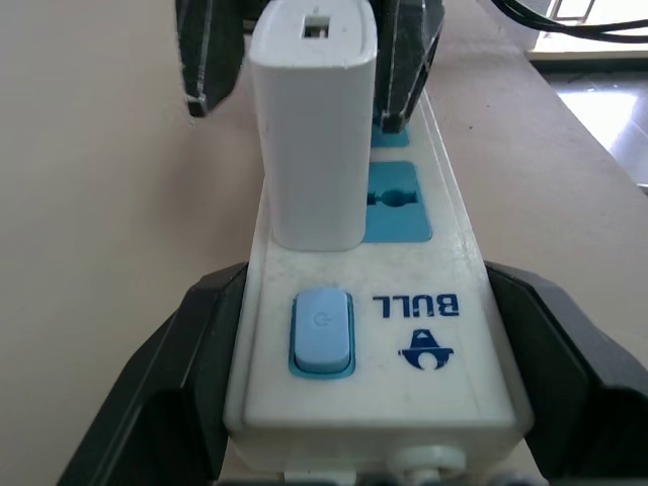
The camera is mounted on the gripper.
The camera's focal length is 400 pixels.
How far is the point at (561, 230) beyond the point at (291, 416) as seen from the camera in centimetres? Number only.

7.2

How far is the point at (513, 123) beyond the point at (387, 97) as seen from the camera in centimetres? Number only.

9.4

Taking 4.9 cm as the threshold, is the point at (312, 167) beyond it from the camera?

Yes.

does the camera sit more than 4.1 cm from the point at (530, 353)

Yes.

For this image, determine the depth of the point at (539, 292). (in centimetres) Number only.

7.6

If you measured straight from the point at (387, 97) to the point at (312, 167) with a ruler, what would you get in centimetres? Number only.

2.8

